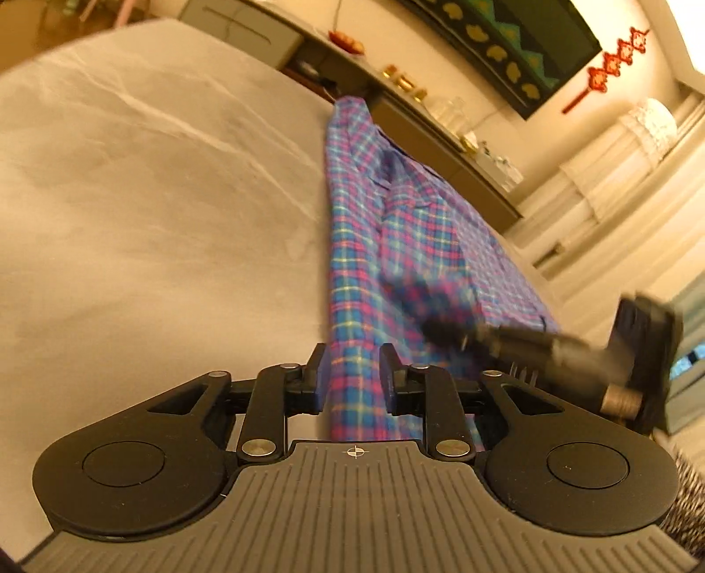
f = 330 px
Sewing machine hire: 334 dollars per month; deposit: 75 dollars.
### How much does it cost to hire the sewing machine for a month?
334 dollars per month

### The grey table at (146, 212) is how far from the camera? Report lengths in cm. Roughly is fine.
21

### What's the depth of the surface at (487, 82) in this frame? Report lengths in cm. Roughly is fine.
170

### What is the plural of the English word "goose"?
Geese

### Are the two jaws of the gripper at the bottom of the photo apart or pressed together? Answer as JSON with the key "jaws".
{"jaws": "apart"}

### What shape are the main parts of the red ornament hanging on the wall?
They are diamond-shaped and hang in a row.

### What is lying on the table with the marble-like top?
A plaid piece of clothing or cloth

